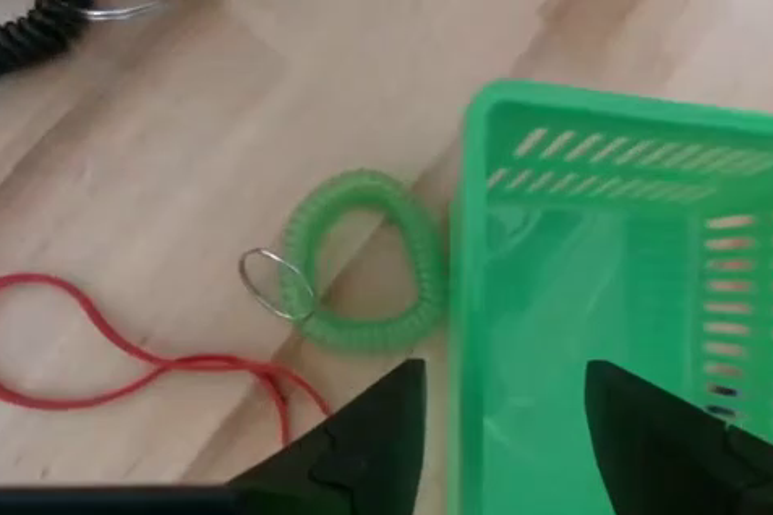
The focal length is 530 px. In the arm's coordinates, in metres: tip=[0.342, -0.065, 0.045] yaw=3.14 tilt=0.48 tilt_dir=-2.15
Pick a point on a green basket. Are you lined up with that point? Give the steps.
Green basket: pixel (670, 277)
Where the gripper would land: (447, 368)
Error right in the image ≈ 0.077 m
Error up in the image ≈ 0.028 m
Image right, in the arm's axes = (cos(yaw), sin(yaw)) = (cos(3.14), sin(3.14)) = (-1.000, 0.002)
Image up, in the arm's axes = (-sin(yaw), cos(yaw)) = (-0.002, -1.000)
Move = error right × image right + error up × image up = 0.077 × (-1.000, 0.002) + 0.028 × (-0.002, -1.000) = (-0.077, -0.028) m
New position = tip + move = (0.342, -0.065) + (-0.077, -0.028) = (0.265, -0.093) m
Length of the move = √((-0.077)² + (-0.028)²) = 0.082 m
Lined up (within 0.02 m)? 0.082 ≥ 0.02, so no
